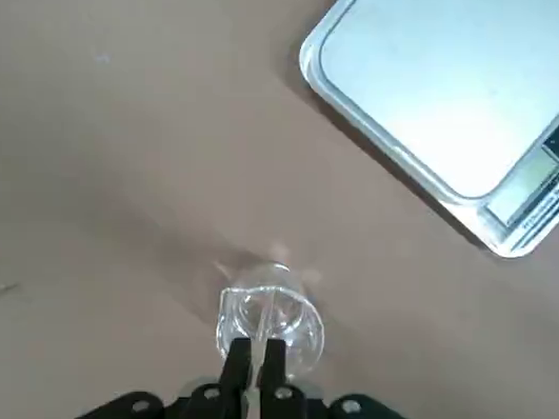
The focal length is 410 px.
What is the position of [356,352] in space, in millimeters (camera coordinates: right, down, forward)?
(57, 105, 296)

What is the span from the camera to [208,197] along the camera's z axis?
281 millimetres

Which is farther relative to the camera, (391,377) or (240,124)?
(391,377)

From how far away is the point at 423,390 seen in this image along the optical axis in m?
0.300

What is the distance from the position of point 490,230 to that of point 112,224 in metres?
0.255

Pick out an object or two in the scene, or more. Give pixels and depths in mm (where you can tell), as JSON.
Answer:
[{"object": "thin glass rod", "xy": [265, 321]}, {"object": "scale", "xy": [466, 93], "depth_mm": 245}]

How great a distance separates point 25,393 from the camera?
0.290 meters

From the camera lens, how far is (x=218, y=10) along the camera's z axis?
26.9 centimetres

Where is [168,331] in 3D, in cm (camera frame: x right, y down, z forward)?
(-7.9, 8.7, 28.9)

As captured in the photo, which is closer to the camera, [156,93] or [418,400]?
[156,93]

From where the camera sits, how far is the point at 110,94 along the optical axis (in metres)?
0.272

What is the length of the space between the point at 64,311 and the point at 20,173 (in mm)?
99

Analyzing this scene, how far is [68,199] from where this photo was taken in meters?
0.277

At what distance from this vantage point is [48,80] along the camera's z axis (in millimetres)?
269

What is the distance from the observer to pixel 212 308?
0.288 meters

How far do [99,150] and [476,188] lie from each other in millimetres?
244

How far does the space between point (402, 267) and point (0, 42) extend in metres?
0.306

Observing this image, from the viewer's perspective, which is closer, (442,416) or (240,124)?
(240,124)
